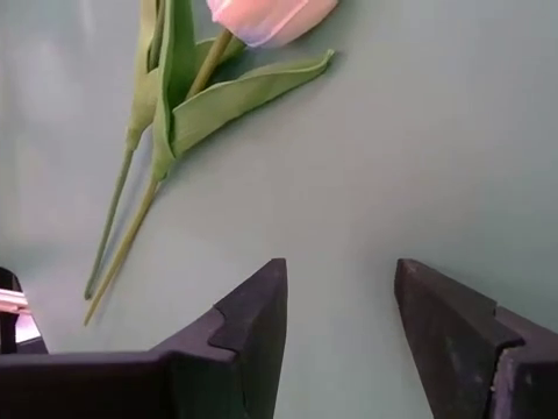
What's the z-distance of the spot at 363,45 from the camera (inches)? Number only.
4.4
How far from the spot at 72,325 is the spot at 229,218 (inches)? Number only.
11.6
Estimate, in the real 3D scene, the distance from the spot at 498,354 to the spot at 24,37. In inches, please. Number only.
18.2
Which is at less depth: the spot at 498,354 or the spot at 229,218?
spot at 498,354
